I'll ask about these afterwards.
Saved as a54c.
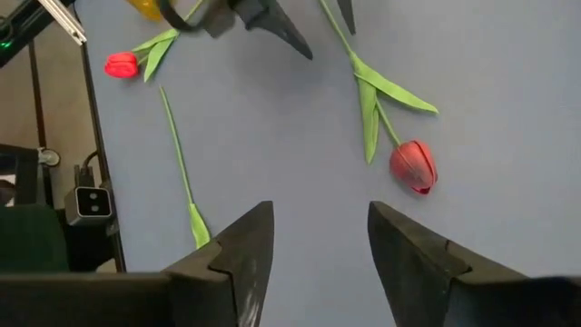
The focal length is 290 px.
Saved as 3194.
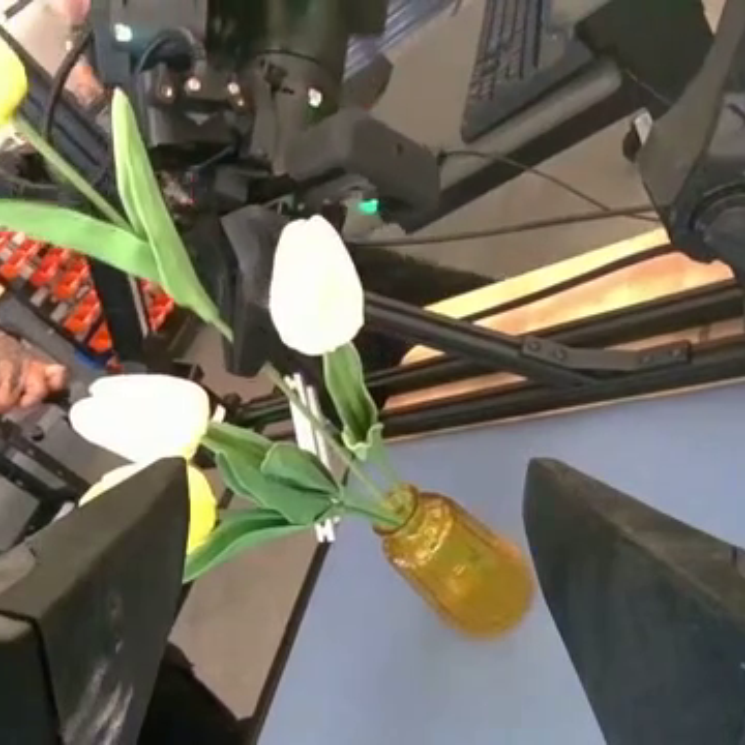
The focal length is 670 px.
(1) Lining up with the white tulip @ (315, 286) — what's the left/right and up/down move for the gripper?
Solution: Left 0.5 cm, then up 0.7 cm.
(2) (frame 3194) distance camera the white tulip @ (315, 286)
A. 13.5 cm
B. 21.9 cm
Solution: B
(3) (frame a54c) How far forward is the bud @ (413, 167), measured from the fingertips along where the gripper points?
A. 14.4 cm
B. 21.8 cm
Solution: A
